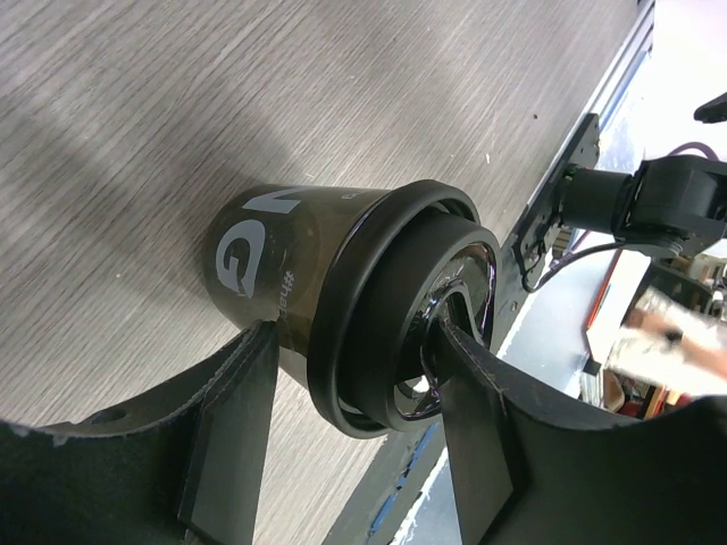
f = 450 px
range to the spot at pixel x=476, y=225 = 14 centimetres
the spot at pixel x=627, y=284 distance from the spot at pixel x=422, y=333 = 87 centimetres
camera range to the spot at pixel x=311, y=298 = 13 centimetres
the spot at pixel x=117, y=396 camera distance = 18 centimetres
